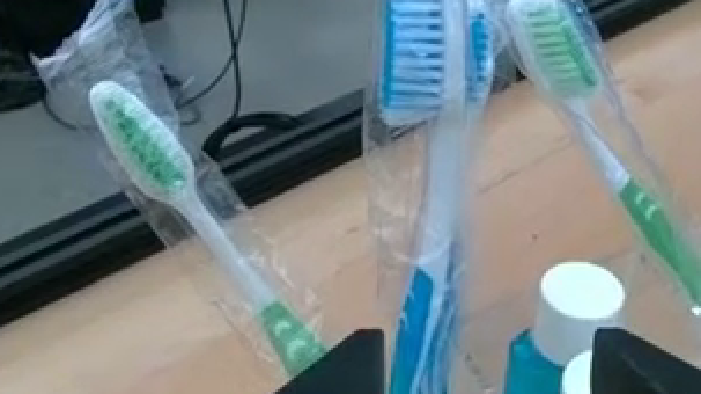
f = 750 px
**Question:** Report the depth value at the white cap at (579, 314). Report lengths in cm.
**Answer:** 18.5 centimeters or so.

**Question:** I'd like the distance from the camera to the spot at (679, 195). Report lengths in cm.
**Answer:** Approximately 35.7 centimeters.

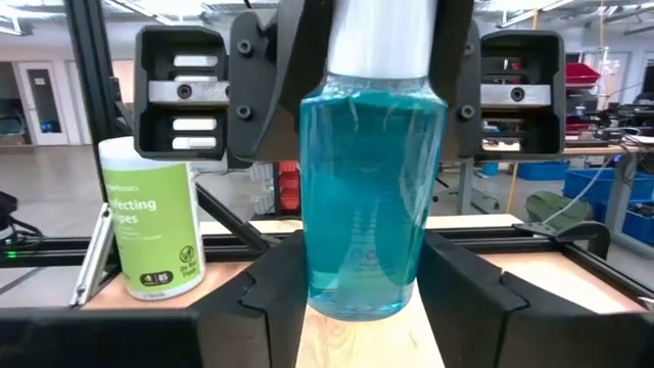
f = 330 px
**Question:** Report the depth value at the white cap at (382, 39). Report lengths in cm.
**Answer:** 7.2 centimeters or so.

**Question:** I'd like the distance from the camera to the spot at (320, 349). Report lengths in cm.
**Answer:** Approximately 35.4 centimeters.

